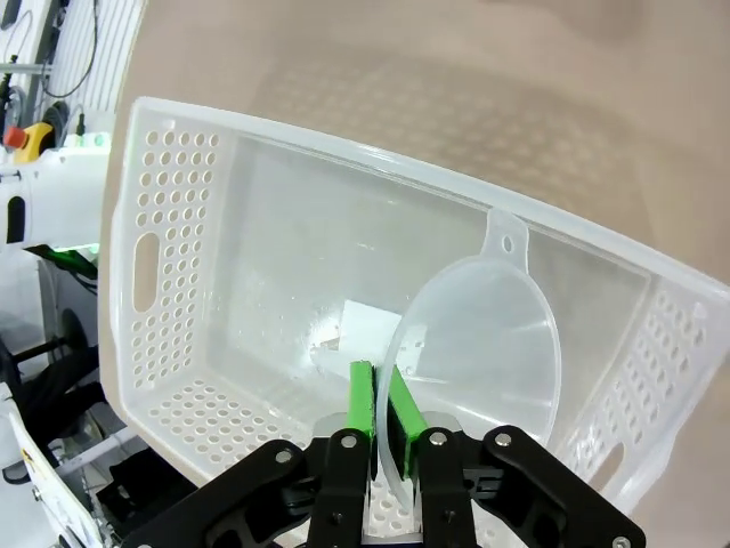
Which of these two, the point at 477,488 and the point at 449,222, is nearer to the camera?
the point at 477,488

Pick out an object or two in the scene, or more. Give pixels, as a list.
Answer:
- clear funnel (479, 354)

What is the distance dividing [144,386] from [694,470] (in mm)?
366

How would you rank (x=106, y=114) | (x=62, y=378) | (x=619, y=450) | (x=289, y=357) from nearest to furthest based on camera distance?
(x=619, y=450) < (x=289, y=357) < (x=106, y=114) < (x=62, y=378)

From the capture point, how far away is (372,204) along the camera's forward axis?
223 millimetres

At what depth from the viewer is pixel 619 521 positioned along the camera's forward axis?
0.218ft

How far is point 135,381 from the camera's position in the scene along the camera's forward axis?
24.9cm

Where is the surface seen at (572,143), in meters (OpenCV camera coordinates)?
(0.097, -0.065, 0.173)

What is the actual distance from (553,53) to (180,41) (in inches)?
9.99

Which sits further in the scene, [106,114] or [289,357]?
[106,114]

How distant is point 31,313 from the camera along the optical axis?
2.005 meters

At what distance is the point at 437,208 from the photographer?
0.684 ft

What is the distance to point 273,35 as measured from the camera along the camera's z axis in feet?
0.726

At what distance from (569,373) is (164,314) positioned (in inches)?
9.96

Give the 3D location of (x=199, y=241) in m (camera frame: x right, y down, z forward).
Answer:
(-0.114, -0.027, 0.264)

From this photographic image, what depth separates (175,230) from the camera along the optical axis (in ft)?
0.788

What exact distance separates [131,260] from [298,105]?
13.4 centimetres

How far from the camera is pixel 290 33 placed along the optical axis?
8.53 inches
